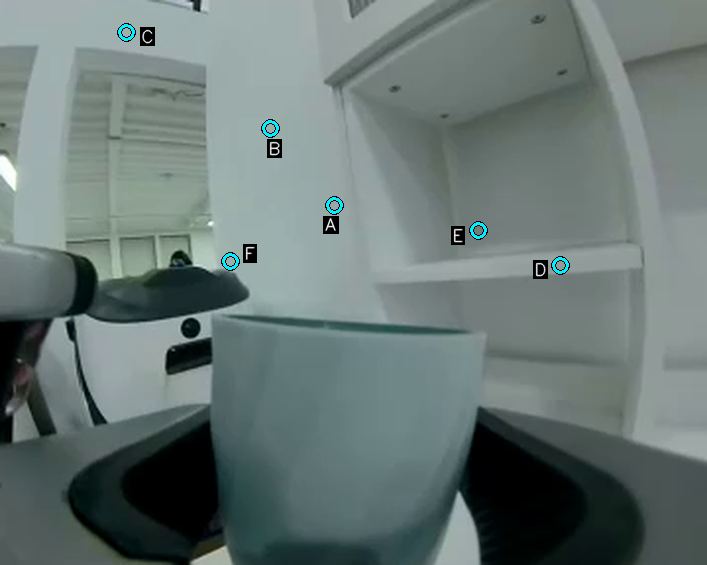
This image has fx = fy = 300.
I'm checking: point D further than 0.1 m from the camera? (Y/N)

Y

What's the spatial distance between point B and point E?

About 0.794 m.

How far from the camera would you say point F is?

1.300 m, roughly.

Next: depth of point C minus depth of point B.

Depth difference is 0.173 m.

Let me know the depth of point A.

0.711 m.

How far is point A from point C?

Just about 1.779 m.

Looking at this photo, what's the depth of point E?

Point E sits about 0.471 m away.

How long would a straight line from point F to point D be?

They're about 1.317 m apart.

